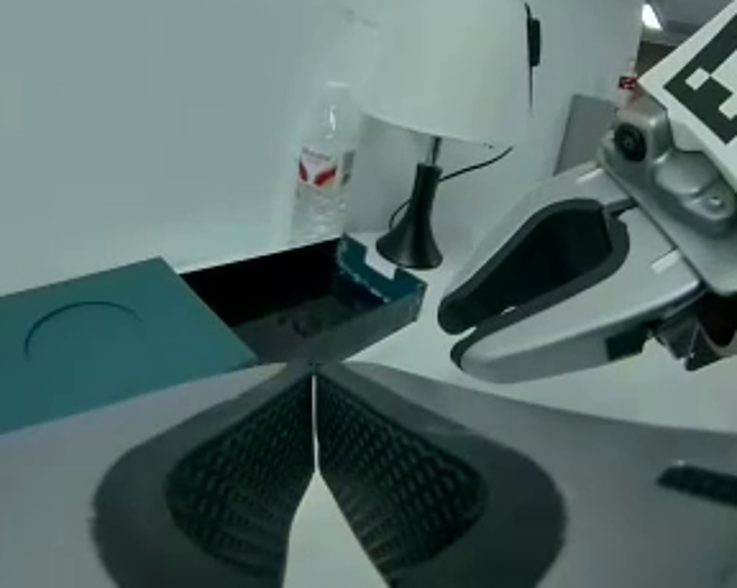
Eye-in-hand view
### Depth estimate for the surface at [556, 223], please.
18.9 centimetres

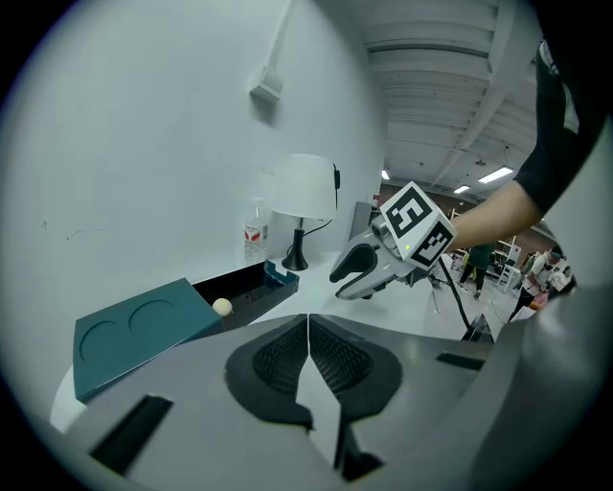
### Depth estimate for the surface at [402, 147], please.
245.6 centimetres

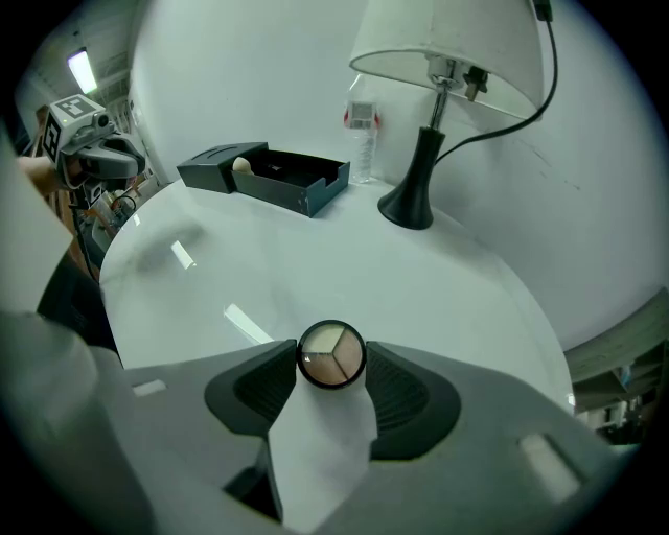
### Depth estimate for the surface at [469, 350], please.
12.0 centimetres

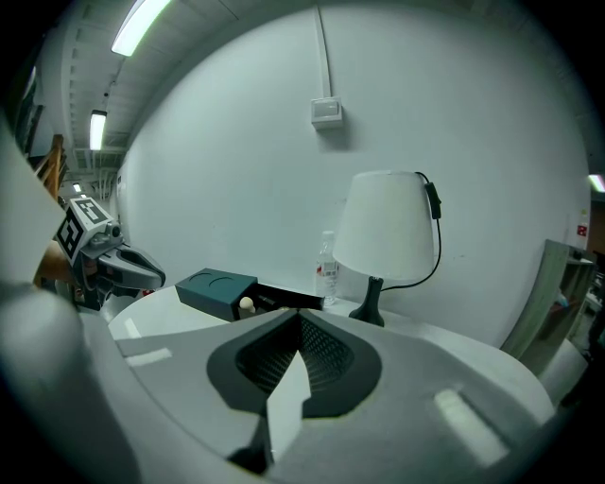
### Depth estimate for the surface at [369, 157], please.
34.2 centimetres

